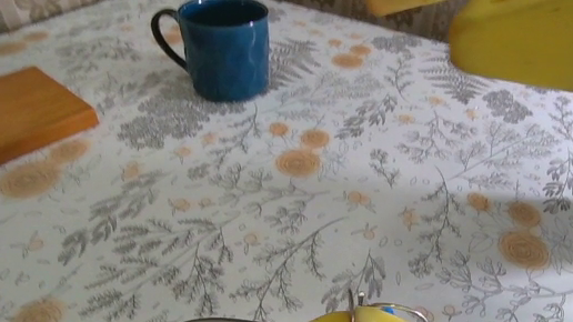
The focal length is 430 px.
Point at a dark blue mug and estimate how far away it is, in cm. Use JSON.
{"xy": [214, 47], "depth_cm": 41.0}
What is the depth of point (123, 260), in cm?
29.7
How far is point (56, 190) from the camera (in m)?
0.34
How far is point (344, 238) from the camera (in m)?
0.33
